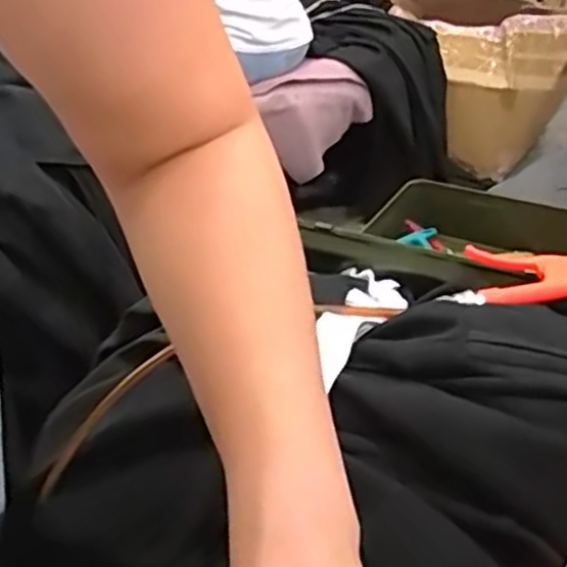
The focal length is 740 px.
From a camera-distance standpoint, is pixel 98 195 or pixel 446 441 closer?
pixel 446 441

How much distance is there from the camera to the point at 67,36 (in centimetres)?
29.0

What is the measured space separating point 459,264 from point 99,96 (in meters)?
0.501

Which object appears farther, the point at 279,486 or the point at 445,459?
the point at 445,459

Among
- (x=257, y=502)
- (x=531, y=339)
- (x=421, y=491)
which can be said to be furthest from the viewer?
(x=531, y=339)

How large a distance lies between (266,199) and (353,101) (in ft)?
5.671

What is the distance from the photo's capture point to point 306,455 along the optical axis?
0.946 feet

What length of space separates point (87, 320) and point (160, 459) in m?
0.777

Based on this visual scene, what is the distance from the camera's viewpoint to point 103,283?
4.859ft

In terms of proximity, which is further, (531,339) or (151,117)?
(531,339)

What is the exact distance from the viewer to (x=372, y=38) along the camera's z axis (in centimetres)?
205.4

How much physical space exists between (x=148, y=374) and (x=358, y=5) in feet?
6.071

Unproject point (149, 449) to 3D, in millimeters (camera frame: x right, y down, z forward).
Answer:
(-103, 131, 634)

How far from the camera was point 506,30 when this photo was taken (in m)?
2.308

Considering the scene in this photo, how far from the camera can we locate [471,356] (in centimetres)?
57.0

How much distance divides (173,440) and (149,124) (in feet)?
1.203

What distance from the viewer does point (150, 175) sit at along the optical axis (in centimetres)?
32.4

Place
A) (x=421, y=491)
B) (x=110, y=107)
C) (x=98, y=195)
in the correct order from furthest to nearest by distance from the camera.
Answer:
(x=98, y=195) → (x=421, y=491) → (x=110, y=107)

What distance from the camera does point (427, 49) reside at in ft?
6.901

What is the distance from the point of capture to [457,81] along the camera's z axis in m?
2.328

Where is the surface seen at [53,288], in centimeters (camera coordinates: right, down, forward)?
(-37.4, 0.4, 132.4)

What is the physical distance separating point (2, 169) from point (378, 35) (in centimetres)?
117.9

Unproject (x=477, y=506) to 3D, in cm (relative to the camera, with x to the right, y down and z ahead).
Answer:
(13.6, 15.5, 51.3)
